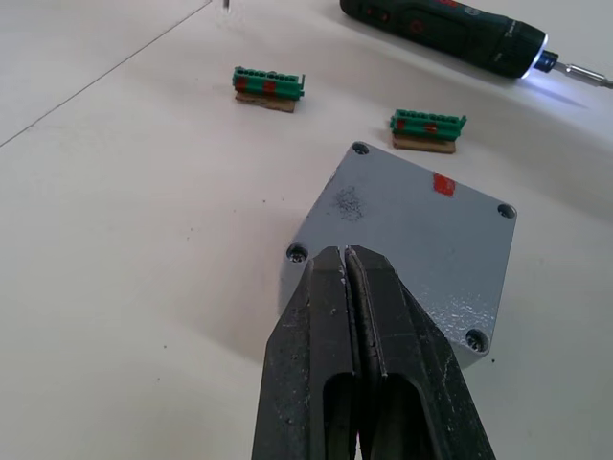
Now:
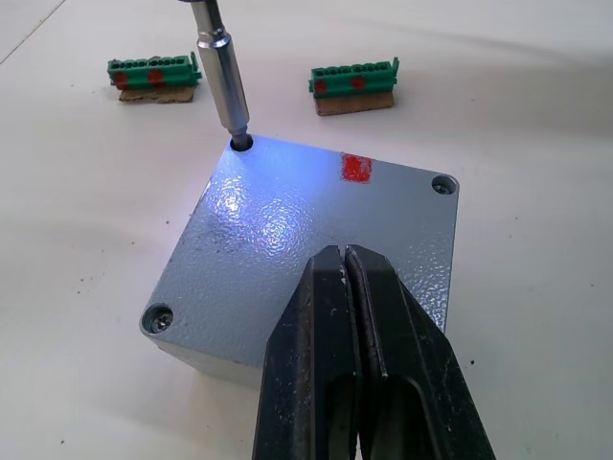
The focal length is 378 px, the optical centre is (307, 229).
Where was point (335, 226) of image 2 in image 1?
[426, 220]
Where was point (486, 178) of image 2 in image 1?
[522, 225]
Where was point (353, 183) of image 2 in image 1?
[441, 195]
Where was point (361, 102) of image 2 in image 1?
[430, 143]
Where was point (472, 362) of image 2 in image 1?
[493, 360]
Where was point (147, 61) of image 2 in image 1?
[265, 73]
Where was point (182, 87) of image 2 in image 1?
[286, 100]
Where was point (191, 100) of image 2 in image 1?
[292, 111]
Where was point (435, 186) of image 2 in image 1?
[499, 211]
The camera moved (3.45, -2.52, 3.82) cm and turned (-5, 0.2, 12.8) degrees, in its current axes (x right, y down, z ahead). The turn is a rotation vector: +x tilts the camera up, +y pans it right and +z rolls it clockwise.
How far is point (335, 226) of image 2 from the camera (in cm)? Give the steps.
Match in image 1: (426, 220)
Lens distortion: small
With the camera's turn undone = (426, 220) rotated by (5, -0.2, -12.8) degrees = (417, 161)
Shift in x = 417 - 335 = 82 px
Pixels from centre = 417 - 307 = 110 px
Depth = (focal length * move right - pixels from centre * move ahead) / shift = (378 * 3.45 - 110 * 3.82) / 82 = (1304.1 - 420.2) / 82 = 883.9 / 82 = 10.8 cm
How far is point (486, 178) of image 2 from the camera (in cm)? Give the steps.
Match in image 1: (522, 225)
Lens distortion: small
With the camera's turn undone = (522, 225) rotated by (5, -0.2, -12.8) degrees = (512, 144)
Shift in y = 144 - 178 = -34 px
Pixels from centre = 144 - 229 = -85 px
Depth = (focal length * move down - pixels from centre * move ahead) / shift = (378 * (-2.52) - (-85) * 3.82) / (-34) = (-952.56 - (-324.7)) / (-34) = -627.86 / (-34) = 18.5 cm
